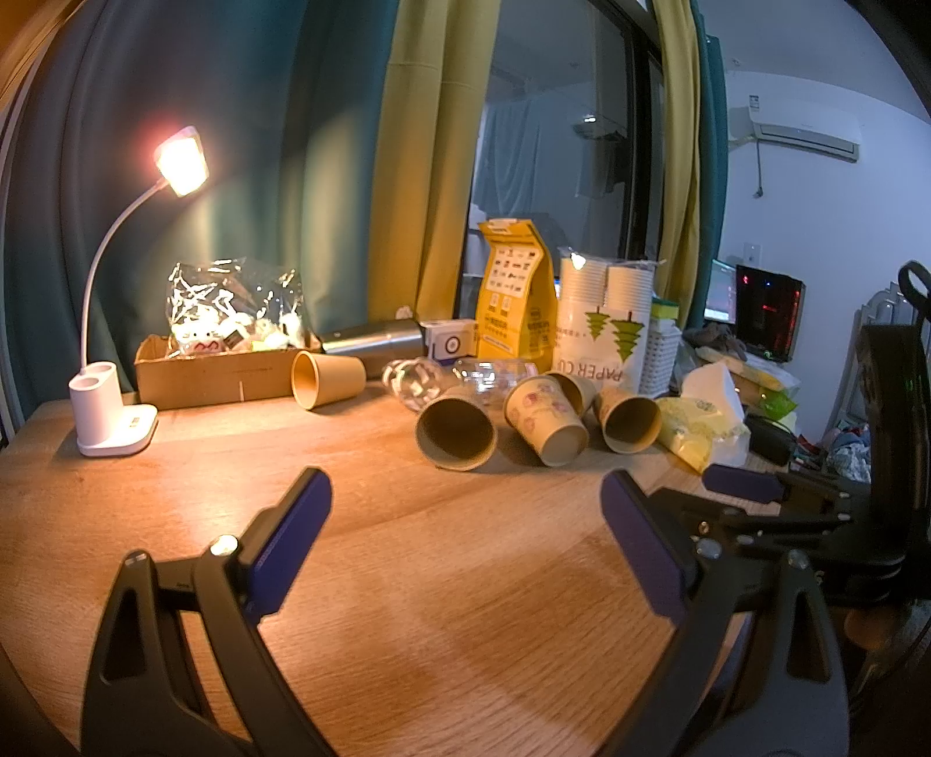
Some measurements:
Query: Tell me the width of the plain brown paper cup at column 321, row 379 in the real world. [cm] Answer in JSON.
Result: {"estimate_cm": 6.0}
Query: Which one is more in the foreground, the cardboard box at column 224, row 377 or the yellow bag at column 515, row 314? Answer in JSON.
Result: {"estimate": "cardboard box"}
